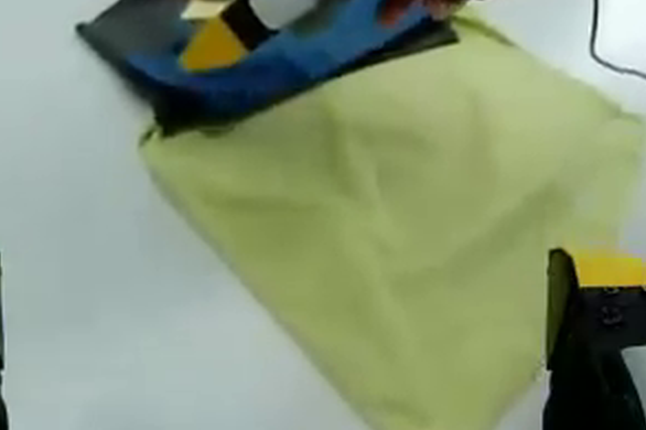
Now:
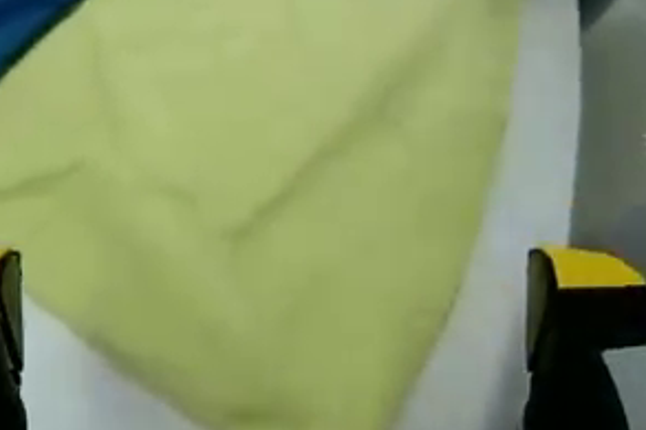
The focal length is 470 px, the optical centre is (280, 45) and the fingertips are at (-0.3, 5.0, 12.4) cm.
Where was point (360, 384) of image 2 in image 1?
[470, 406]
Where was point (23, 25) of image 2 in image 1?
[275, 84]
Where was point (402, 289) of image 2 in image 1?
[513, 349]
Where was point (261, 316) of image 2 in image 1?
[420, 342]
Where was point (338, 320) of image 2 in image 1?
[468, 358]
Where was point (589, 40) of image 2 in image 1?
out of view
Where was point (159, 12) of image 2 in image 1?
[384, 113]
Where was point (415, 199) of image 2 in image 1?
[534, 293]
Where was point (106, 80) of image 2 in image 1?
[337, 149]
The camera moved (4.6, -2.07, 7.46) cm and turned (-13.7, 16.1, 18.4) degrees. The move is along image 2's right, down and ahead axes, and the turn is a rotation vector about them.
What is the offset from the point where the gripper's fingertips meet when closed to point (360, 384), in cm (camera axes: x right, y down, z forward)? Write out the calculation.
Match in image 1: (470, 406)
Lens distortion: too large to triangulate
Depth by eye: about 11.8 cm
Right of the camera: about 2.5 cm
Down from the camera: about 10.7 cm
Offset = (right, down, depth) - fingertips = (2.5, 10.7, 11.8) - (-0.3, 5.0, 12.4) = (2.8, 5.7, -0.6) cm
Between the fingers? no
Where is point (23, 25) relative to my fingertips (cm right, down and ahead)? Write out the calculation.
Match in image 1: (275, 84)
Lens distortion: too large to triangulate
Depth by eye: about 23.2 cm
Right of the camera: about -14.2 cm
Down from the camera: about -1.1 cm
Offset = (right, down, depth) - fingertips = (-14.2, -1.1, 23.2) - (-0.3, 5.0, 12.4) = (-13.9, -6.1, 10.8) cm
Between the fingers? no
